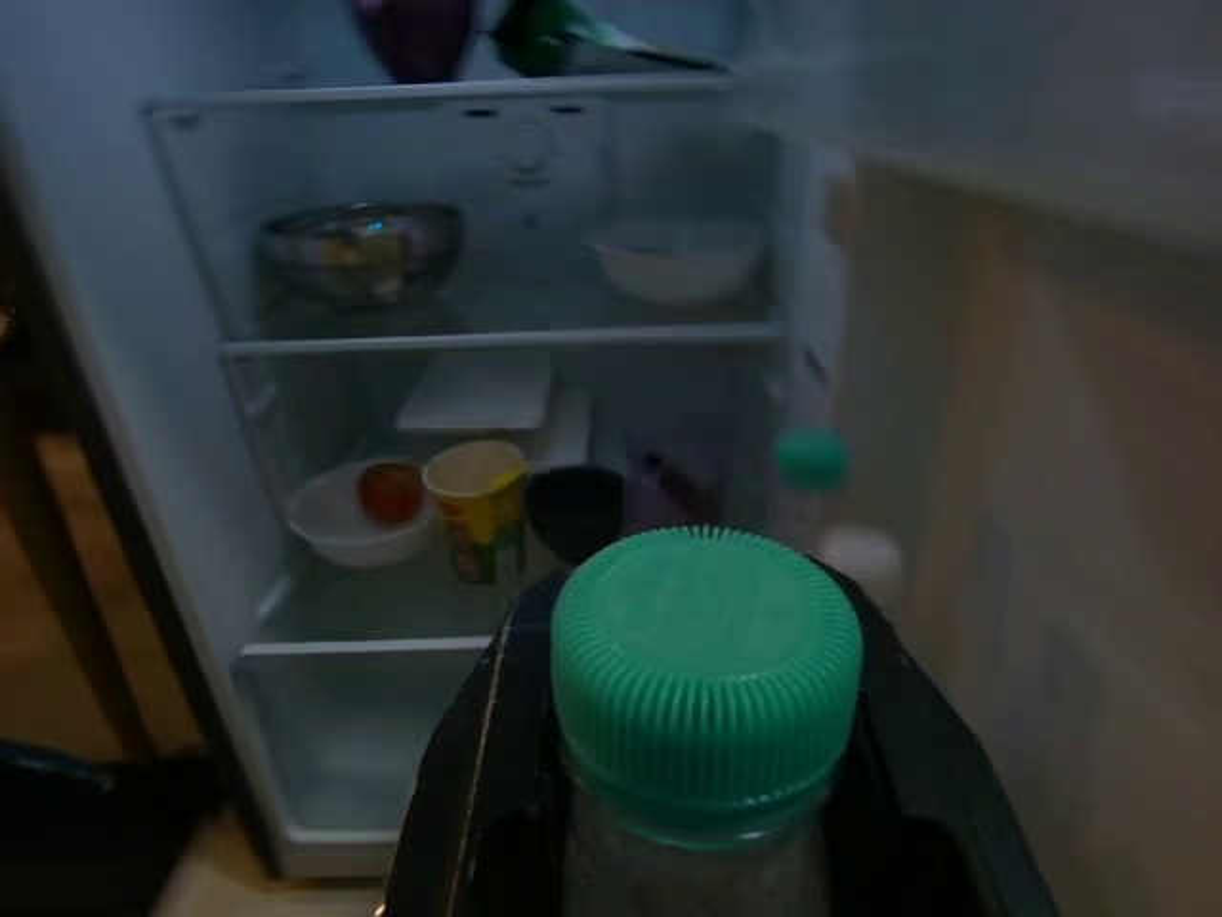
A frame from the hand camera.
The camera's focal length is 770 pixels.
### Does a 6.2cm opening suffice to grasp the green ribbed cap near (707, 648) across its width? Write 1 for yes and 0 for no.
1

